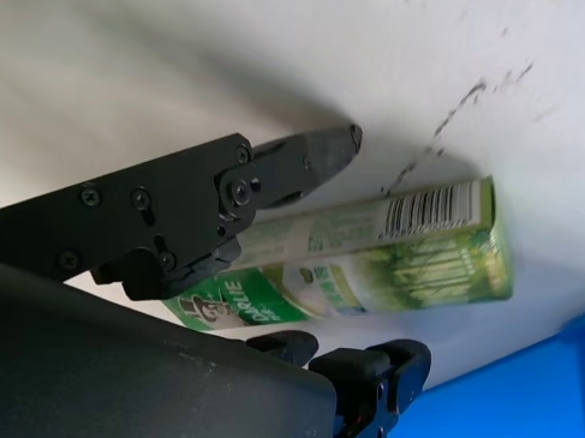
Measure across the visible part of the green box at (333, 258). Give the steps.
Physical size ≈ 3.8 cm
Edges: (326, 212), (343, 315)
Size in the image = sqrt((343 - 326)^2 + (315 - 212)^2) = 104 px
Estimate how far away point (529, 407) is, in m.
0.19
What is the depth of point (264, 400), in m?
0.08
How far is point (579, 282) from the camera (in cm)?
17.4
